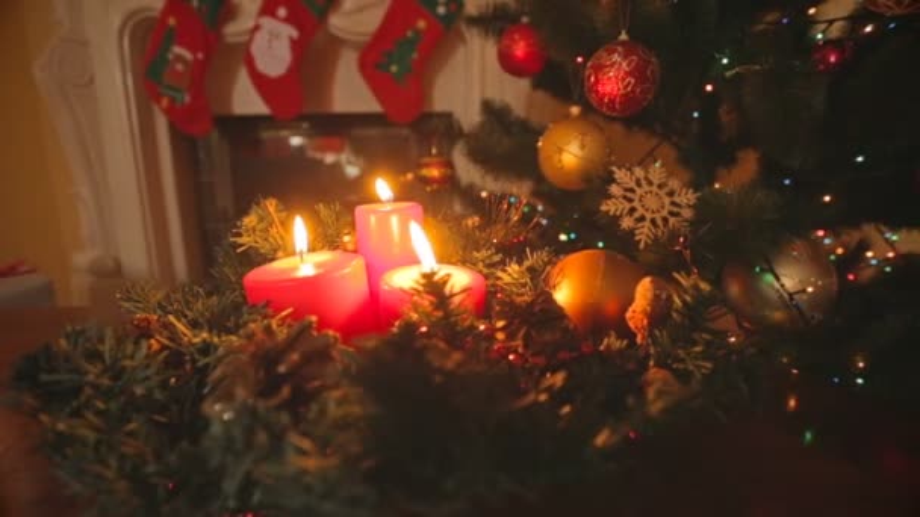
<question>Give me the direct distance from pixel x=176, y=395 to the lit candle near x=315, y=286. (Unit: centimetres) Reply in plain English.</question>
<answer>As the crow flies, pixel x=176, y=395 to the lit candle near x=315, y=286 is 10.1 cm.</answer>
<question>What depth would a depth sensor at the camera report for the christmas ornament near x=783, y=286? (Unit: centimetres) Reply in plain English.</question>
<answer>The christmas ornament near x=783, y=286 appears at a camera distance of 48.7 cm.</answer>
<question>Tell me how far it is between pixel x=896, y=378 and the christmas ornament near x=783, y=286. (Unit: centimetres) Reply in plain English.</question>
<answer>Going straight from pixel x=896, y=378 to the christmas ornament near x=783, y=286 covers 11.9 cm.</answer>
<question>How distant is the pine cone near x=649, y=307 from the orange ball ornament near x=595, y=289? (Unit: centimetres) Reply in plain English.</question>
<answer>A string stretched from the orange ball ornament near x=595, y=289 to the pine cone near x=649, y=307 would measure 4.8 cm.</answer>
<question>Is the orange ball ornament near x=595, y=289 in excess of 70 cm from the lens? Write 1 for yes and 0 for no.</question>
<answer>0</answer>
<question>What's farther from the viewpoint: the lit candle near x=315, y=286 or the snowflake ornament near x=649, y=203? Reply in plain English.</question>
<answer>Given the lit candle near x=315, y=286 and the snowflake ornament near x=649, y=203, the farther one from the lens is the snowflake ornament.</answer>
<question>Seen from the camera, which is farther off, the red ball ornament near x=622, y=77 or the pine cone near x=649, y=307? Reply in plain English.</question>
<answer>In terms of distance to the camera, between the red ball ornament near x=622, y=77 and the pine cone near x=649, y=307 the larger belongs to the red ball ornament.</answer>
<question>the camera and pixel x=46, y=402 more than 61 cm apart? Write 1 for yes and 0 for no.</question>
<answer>0</answer>
